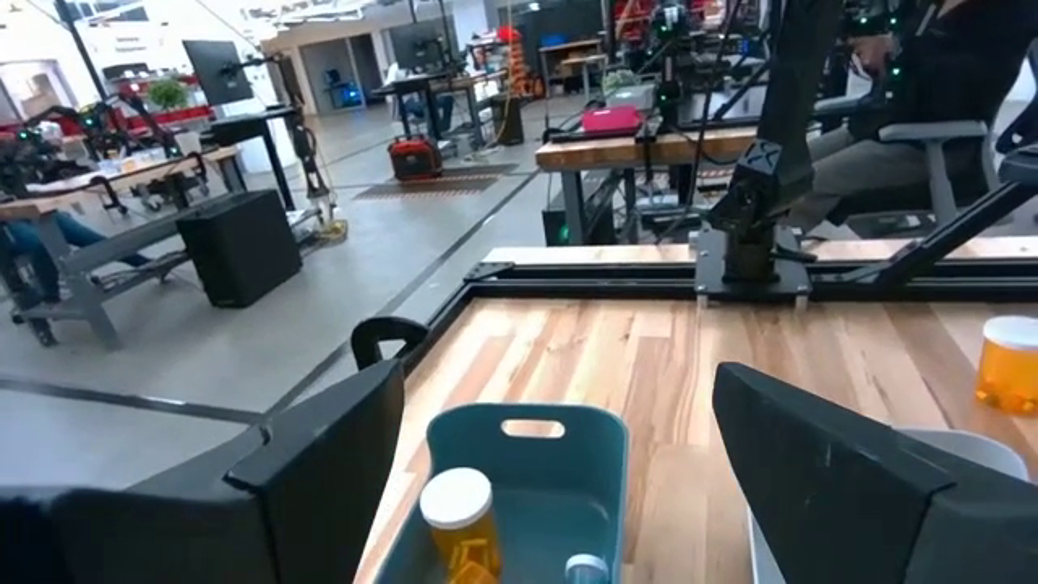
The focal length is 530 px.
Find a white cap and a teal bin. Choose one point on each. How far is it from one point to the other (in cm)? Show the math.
White cap: pixel (456, 500), depth ≈ 31.8 cm
Teal bin: pixel (557, 477), depth ≈ 39.8 cm
Gap in the image plane ≈ 6.8 cm
Depth gap = 39.8 - 31.8 = 8.0 cm
Straight-line distance = √(gap in the image plane² + depth gap²) = √(6.8² + 8.0²) = 10.5 cm
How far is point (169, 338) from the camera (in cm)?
292.5
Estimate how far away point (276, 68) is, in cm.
417.5
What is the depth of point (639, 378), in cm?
53.1
